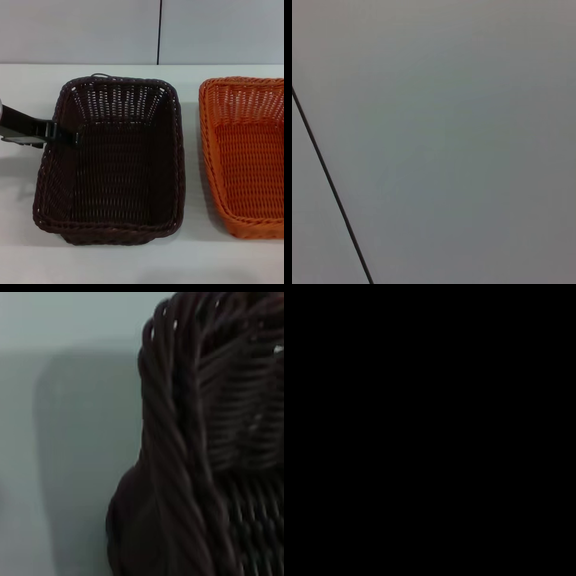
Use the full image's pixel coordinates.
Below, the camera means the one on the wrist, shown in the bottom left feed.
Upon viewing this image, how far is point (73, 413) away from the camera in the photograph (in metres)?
0.365

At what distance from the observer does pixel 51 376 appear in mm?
370

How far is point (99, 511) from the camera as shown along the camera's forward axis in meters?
0.348

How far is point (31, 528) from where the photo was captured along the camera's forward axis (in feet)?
1.094

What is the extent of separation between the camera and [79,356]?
0.380 meters

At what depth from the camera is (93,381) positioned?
377 millimetres

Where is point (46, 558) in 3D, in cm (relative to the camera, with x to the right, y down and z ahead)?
(-4.1, 5.3, 33.1)

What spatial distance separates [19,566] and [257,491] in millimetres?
121

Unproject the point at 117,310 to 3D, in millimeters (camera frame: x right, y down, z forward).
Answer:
(-13, -64, 401)

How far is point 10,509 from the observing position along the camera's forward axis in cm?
33.4

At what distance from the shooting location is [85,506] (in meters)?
0.347

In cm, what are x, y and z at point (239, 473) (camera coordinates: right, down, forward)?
(4.7, 1.9, 37.7)

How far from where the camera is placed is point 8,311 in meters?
0.376

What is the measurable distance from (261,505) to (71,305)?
137 millimetres
